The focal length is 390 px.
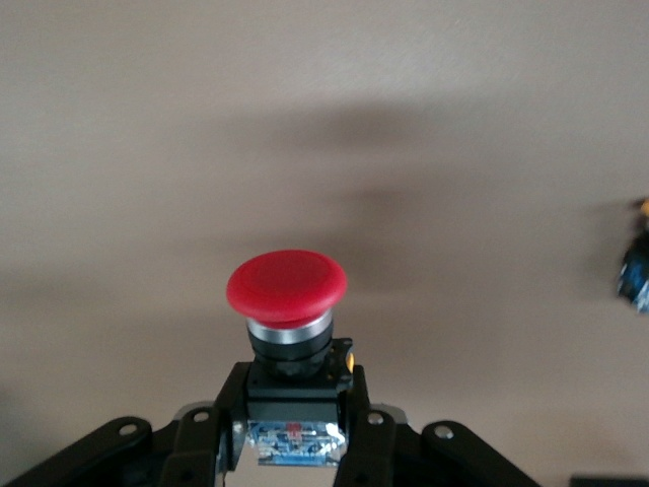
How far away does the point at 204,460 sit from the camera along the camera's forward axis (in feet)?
0.302

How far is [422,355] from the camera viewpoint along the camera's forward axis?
1.146ft

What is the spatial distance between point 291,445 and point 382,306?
202mm

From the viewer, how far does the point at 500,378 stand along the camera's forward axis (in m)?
0.349

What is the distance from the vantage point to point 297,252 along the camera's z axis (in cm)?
14.6

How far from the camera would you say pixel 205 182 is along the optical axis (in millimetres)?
314

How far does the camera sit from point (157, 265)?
0.346m

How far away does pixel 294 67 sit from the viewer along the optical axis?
277 mm

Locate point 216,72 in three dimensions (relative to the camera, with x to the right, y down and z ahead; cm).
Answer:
(-8.0, -12.6, 28.4)

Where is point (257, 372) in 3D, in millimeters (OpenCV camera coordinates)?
(-25, 45, 139)

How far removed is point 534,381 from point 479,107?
24.4 cm

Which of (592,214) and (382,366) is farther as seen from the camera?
(382,366)

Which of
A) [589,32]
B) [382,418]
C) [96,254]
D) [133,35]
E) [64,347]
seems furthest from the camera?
[64,347]

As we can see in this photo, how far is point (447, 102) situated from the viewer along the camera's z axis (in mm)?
275

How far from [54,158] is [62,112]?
4.0 cm

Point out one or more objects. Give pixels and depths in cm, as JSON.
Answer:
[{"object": "button", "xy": [287, 284], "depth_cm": 12.8}]

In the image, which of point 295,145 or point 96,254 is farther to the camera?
point 96,254

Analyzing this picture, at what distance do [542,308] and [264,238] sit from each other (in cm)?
23.7
